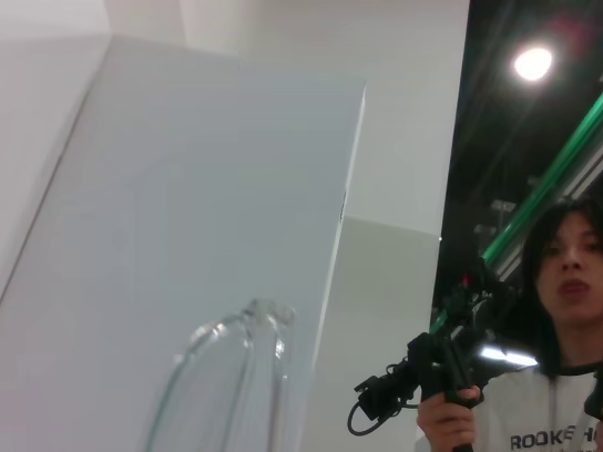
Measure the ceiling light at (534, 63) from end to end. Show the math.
True size ≈ 15.1 cm
Edge pixels: (523, 52), (545, 74)
Size in pixels = √((545 - 523)² + (74 - 52)²) = 31 px
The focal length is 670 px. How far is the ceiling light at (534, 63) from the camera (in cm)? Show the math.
Distance = focal length · true size / size in pixels = 670 · 15.1 / 31 = 326.4 cm
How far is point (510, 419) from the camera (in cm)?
115.7
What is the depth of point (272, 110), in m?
0.987
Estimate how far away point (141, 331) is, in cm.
84.6
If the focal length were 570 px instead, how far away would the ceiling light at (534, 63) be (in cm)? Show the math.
Distance = focal length · true size / size in pixels = 570 · 15.1 / 31 = 277.6 cm
